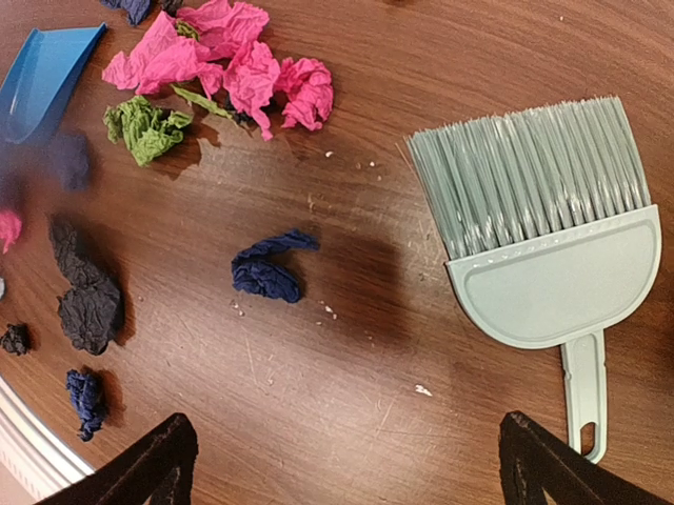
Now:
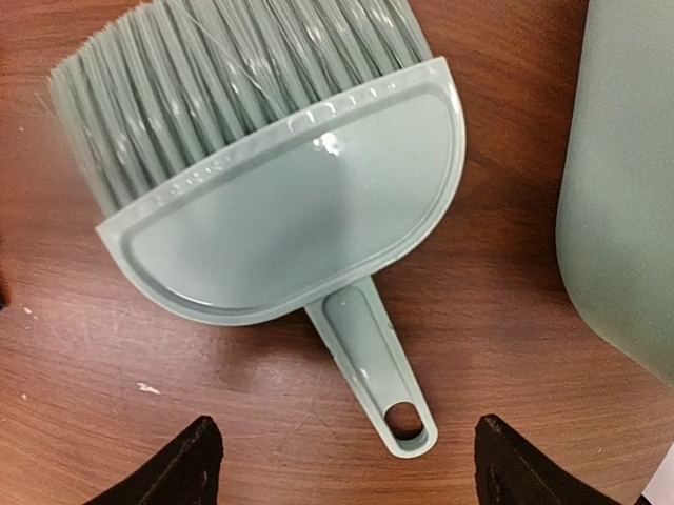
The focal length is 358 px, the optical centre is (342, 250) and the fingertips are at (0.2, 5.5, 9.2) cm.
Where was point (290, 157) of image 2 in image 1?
[572, 251]
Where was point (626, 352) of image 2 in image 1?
out of view
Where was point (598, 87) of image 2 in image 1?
out of view
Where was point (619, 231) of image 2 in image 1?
out of view
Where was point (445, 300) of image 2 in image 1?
[629, 355]
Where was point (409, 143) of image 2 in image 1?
[633, 254]
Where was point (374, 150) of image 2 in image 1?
[615, 255]
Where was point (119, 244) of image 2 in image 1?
[462, 278]
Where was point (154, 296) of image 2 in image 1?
[476, 318]
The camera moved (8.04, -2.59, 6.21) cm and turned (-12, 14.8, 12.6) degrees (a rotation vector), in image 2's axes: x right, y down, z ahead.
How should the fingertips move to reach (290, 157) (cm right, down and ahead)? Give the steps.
Same point in image 1: (572, 251)
Lens distortion: too large to triangulate
Depth by eye ≈ 10.0 cm
Right of the camera = (x - centre x) · depth / focal length = (290 - 342) · 10.0 / 358 = -1.5 cm
Down from the camera = (y - centre y) · depth / focal length = (157 - 250) · 10.0 / 358 = -2.6 cm
Offset = (right, down, depth) - fingertips = (-1.5, -2.6, 10.0) - (0.2, 5.5, 9.2) = (-1.7, -8.1, 0.8) cm
Would the fingertips close on that exact spot? no
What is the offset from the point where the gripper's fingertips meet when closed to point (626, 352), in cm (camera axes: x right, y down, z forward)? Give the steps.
Same point in image 1: out of view, so can't triangulate
Depth by eye ≈ 9.3 cm
Right of the camera ≈ 9.8 cm
Down from the camera ≈ 3.5 cm
Offset = (right, down, depth) - fingertips = (9.8, 3.5, 9.3) - (0.2, 5.5, 9.2) = (9.6, -2.0, 0.1) cm
Would the fingertips close on that exact spot? no
